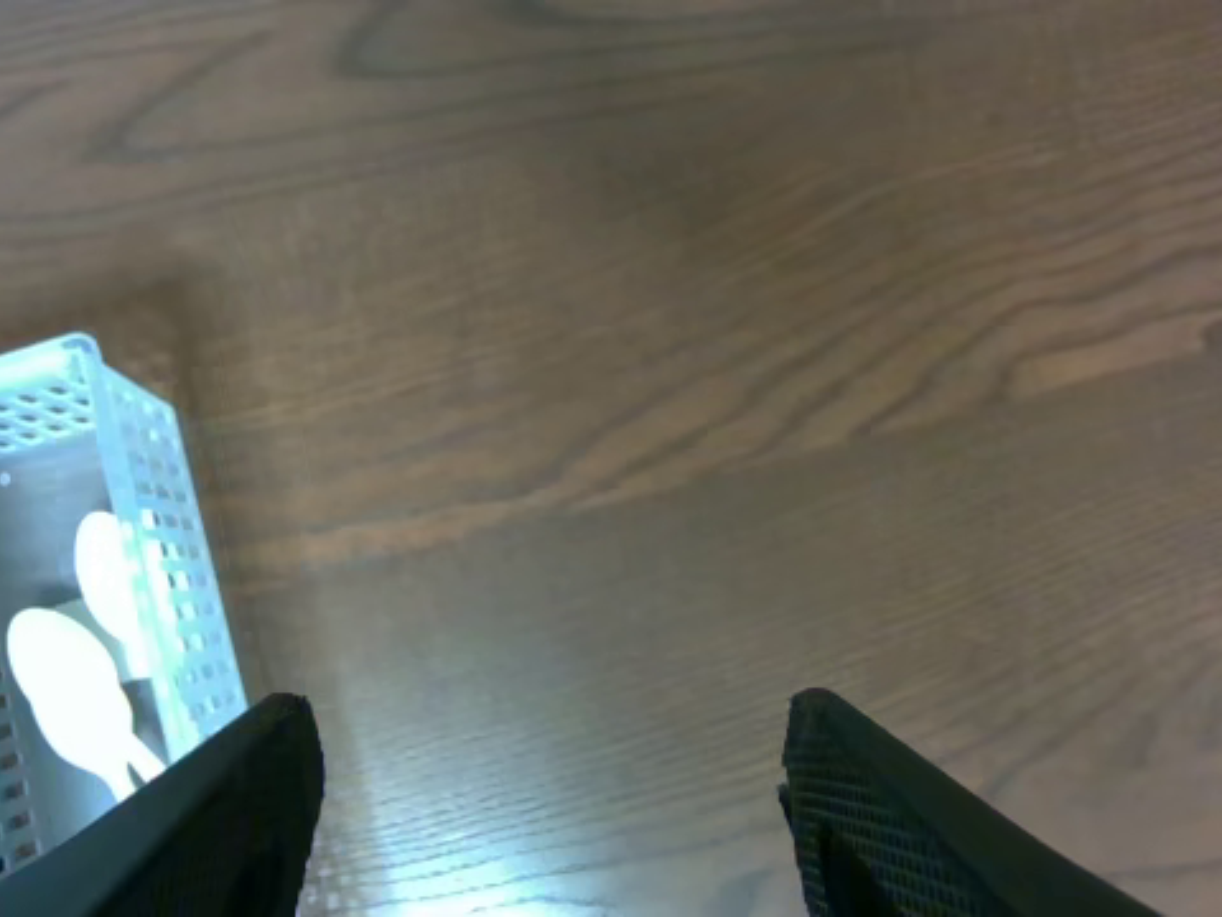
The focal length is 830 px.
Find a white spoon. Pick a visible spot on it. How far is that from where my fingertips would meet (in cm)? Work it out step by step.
Where the fingertips would meet: at (535, 758), depth ~ 9.5 cm
White spoon: at (62, 663), depth ~ 37.7 cm
Ahead = object depth - fingertip depth = 37.7 - 9.5 = 28.2 cm
Right of the fingertips ~ -21.8 cm
Down from the fingertips ~ 6.1 cm
Straight-line distance = sqrt(ahead**2 + right**2 + down**2) = sqrt(28.2**2 + (-21.8)**2 + 6.1**2) = 36.2 cm
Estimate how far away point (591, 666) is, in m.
0.391
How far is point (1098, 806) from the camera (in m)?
0.376
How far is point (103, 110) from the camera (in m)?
0.434
